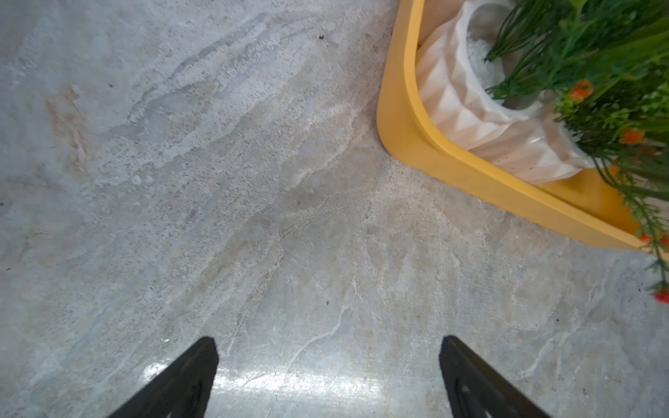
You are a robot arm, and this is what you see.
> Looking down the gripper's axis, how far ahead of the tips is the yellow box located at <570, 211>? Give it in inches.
3.7
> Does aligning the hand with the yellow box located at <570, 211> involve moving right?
yes
